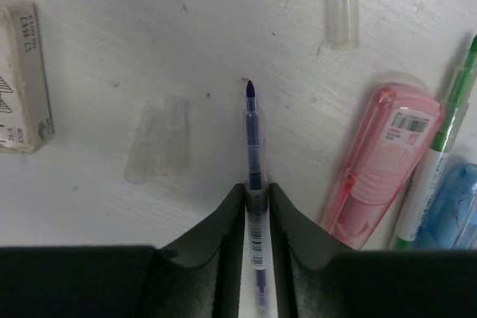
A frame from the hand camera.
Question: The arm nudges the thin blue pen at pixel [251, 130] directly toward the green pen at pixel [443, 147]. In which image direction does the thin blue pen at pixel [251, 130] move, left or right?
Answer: Right.

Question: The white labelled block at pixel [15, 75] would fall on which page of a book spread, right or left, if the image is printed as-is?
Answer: Left.

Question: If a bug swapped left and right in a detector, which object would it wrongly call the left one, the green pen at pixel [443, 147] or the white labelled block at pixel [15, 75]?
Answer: The green pen.

